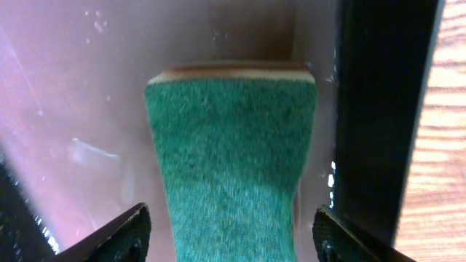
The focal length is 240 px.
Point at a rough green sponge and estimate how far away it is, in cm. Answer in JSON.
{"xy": [230, 124], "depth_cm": 7.5}
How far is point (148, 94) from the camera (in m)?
0.075
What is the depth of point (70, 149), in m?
0.122
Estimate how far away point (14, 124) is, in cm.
11.8
